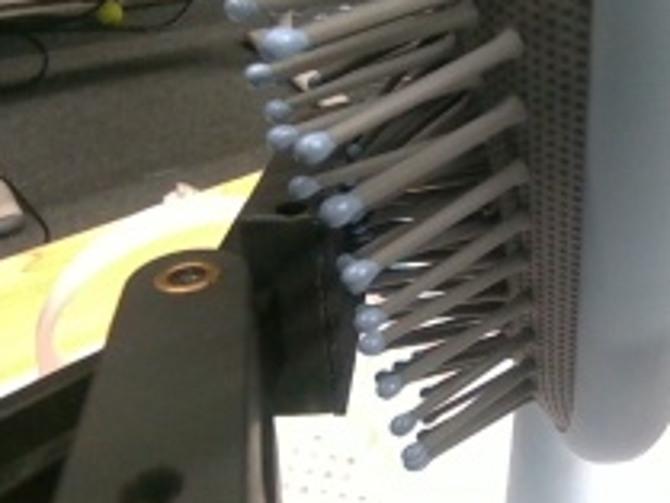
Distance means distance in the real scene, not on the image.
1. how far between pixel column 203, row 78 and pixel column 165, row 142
10.6 inches
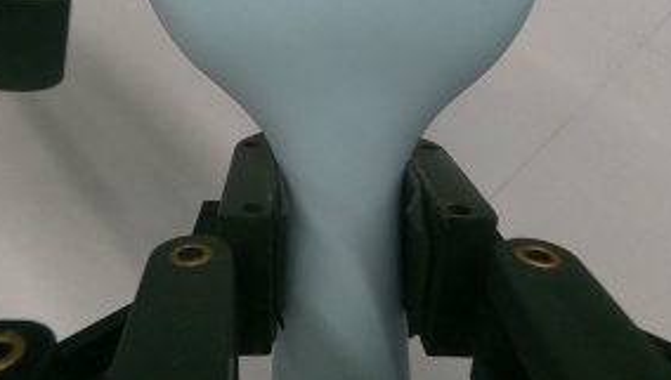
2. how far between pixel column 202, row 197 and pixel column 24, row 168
2.9 inches
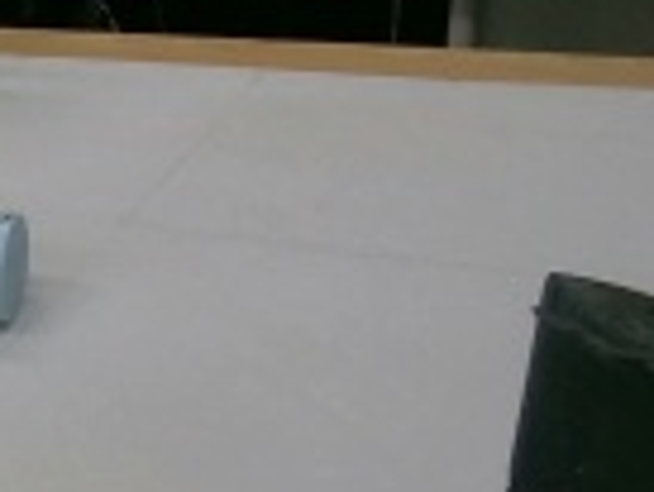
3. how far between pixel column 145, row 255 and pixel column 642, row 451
9.4 inches
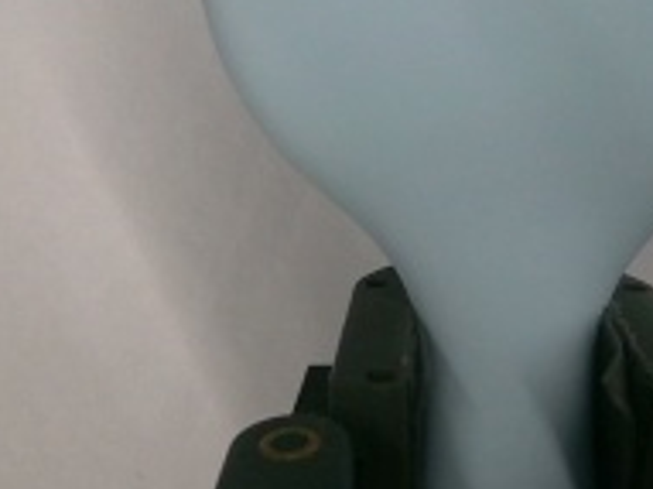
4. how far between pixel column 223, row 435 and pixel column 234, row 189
1.8 inches
